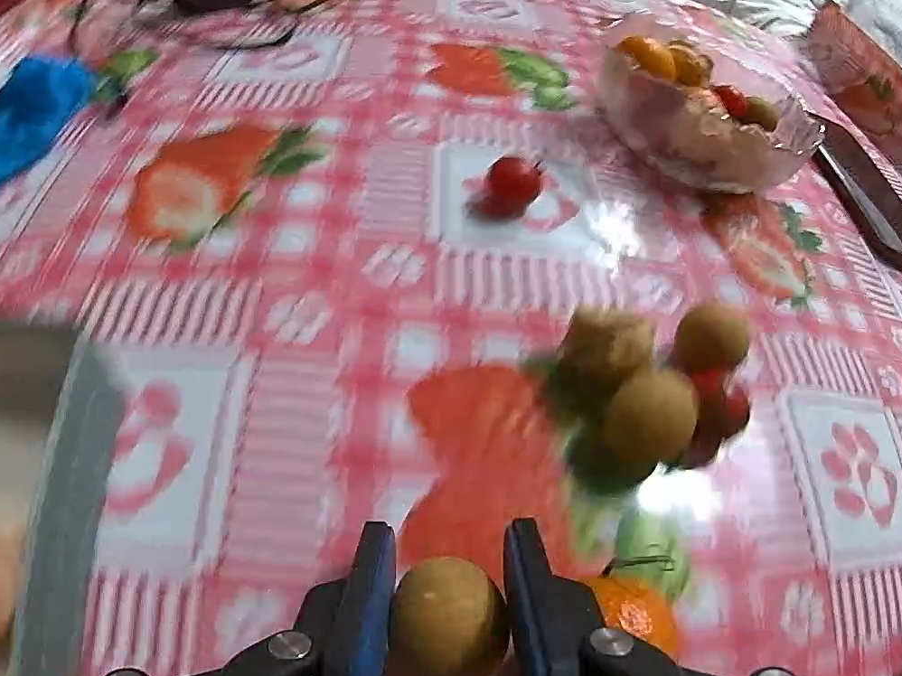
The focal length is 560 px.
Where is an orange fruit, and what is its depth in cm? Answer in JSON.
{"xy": [633, 611], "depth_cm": 10.7}
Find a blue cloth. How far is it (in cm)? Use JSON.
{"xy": [23, 117], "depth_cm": 20.5}
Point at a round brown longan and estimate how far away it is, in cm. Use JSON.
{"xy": [446, 619], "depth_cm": 9.6}
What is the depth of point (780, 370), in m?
0.184
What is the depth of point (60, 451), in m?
0.105
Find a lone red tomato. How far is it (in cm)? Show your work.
Pixel: (513, 180)
Opposite edges: (487, 174), (540, 192)
Apparent size = sqrt((540 - 487)**2 + (192 - 174)**2) = 56 px
Physical size ~ 2.1 cm
Distance from the camera = focal length * physical size / apparent size = 560 * 2.1 / 56 = 21.0 cm
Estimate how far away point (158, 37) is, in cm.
27.9
